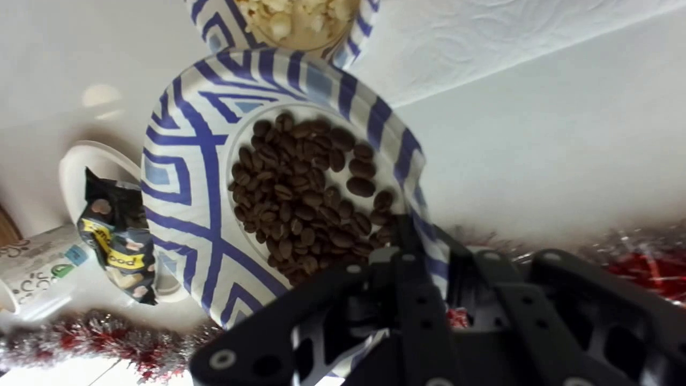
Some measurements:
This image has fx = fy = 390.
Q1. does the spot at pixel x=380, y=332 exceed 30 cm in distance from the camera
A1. No.

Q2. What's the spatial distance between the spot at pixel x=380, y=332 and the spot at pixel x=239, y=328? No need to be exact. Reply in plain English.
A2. Straight-line distance, the spot at pixel x=380, y=332 to the spot at pixel x=239, y=328: 5 cm.

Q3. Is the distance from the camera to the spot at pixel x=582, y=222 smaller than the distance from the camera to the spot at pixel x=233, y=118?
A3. No.

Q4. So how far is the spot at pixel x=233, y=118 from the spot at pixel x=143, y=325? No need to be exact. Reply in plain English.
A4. distance from the spot at pixel x=233, y=118 to the spot at pixel x=143, y=325 is roughly 62 cm

